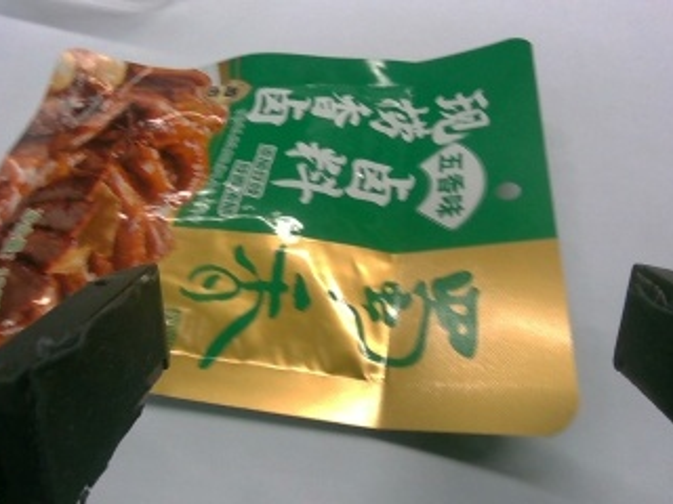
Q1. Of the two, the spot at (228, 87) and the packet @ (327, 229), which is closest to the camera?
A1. The packet @ (327, 229).

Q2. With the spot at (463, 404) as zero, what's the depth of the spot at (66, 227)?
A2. 5.1 centimeters.

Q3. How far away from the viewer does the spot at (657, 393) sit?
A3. 7.6 centimeters.

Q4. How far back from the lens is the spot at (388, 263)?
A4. 15.6 centimeters.

